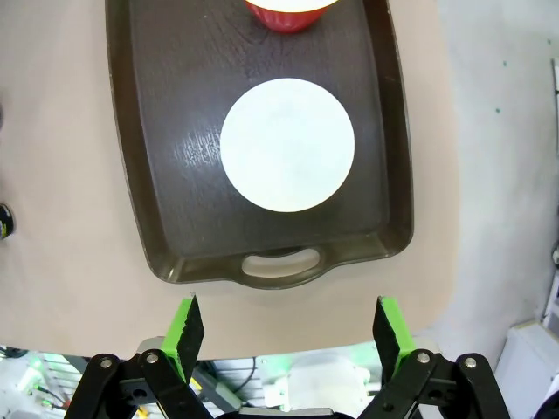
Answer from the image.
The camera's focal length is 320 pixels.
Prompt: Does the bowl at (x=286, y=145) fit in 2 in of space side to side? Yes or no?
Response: no

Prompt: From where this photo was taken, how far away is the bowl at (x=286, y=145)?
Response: about 10.2 in

